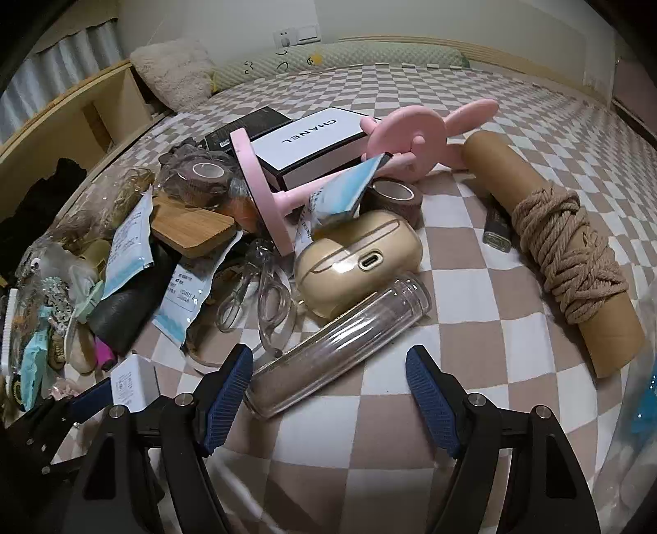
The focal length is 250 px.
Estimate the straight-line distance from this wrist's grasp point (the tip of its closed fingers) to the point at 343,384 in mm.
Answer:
18

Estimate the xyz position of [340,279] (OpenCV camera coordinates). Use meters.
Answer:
(0.004, -0.001, 0.124)

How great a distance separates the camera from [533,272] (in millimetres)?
132

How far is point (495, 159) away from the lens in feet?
0.465

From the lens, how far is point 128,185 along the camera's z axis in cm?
18.0

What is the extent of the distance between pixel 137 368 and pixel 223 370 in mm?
95

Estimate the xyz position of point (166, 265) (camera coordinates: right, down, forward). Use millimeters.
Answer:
(-134, -14, 175)

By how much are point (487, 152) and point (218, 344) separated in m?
0.235

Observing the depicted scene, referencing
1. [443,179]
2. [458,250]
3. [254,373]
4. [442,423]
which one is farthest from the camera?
[443,179]

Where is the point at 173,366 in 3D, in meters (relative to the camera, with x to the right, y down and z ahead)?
(-0.108, 0.057, 0.144)

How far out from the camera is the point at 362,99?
0.356 m

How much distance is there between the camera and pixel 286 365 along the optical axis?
114 millimetres

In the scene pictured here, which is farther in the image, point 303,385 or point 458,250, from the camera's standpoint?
point 458,250

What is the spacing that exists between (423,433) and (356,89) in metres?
0.564

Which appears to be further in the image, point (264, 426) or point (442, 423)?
point (264, 426)

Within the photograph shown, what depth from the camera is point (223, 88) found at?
2.120ft

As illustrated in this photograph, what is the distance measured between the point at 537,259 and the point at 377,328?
11.6 centimetres

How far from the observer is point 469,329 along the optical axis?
0.399 feet

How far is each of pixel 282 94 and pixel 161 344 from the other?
58.9 cm

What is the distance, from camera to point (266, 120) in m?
0.251

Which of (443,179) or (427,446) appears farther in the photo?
(443,179)

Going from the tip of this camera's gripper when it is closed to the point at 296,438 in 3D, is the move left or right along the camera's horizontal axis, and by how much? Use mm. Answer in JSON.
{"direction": "left", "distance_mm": 18}

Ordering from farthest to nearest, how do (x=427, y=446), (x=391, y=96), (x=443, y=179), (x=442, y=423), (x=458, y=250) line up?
(x=391, y=96), (x=443, y=179), (x=458, y=250), (x=427, y=446), (x=442, y=423)

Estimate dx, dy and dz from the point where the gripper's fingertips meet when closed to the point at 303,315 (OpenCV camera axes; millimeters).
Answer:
(-17, -17, 20)

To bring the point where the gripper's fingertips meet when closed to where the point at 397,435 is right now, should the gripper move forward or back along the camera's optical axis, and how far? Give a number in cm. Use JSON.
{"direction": "back", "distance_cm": 3.0}

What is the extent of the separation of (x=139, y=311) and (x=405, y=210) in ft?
0.708

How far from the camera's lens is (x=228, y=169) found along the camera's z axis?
191mm
